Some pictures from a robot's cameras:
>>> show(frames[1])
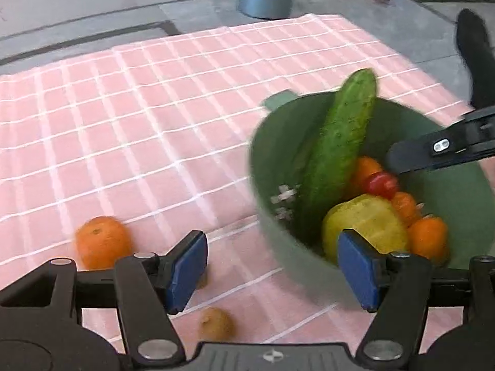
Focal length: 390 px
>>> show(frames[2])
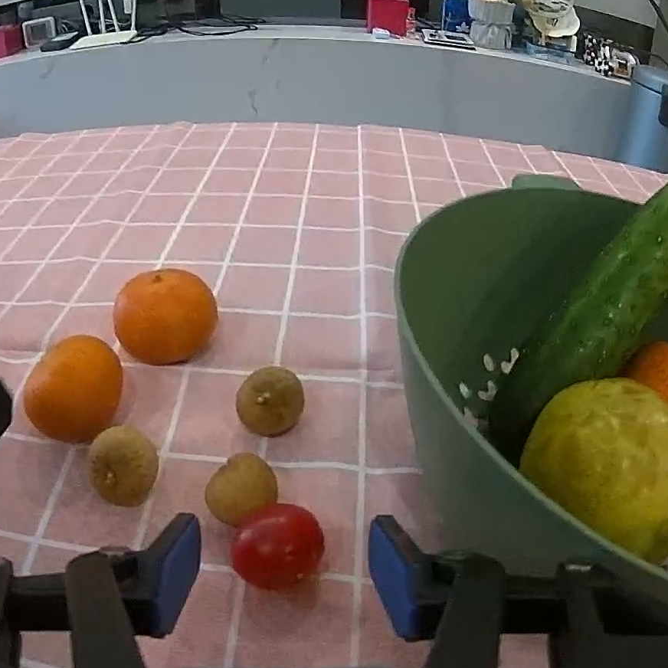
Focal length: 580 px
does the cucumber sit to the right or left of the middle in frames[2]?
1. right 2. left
1. right
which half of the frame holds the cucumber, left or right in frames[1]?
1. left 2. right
2. right
